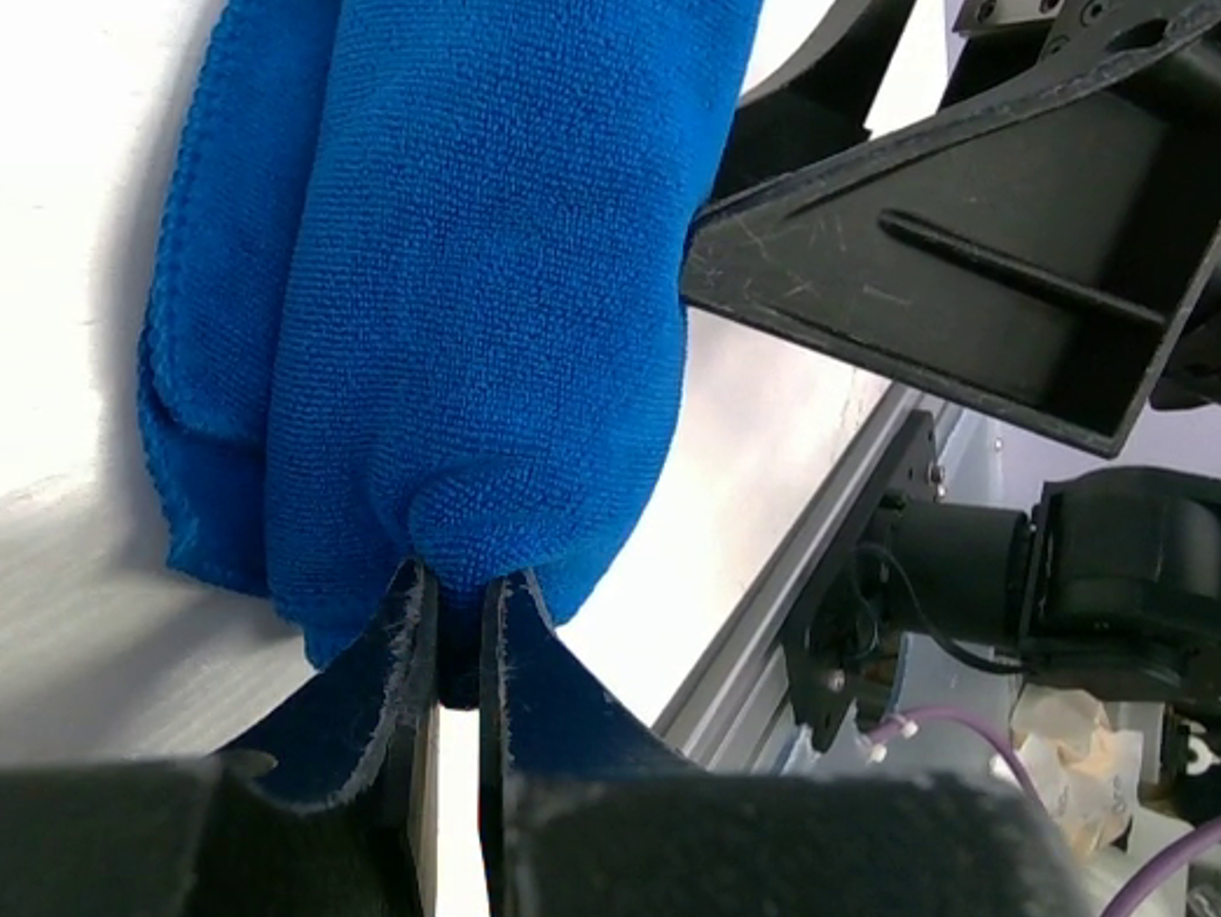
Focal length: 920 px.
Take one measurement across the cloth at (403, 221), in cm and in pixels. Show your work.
Physical span ≈ 7.9 cm
Endpoints: (176, 171), (676, 281)
Apparent span = √((676 − 176)² + (281 − 171)²) = 512 px
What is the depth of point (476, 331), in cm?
12.7
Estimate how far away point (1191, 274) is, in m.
0.148
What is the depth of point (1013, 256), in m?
0.147
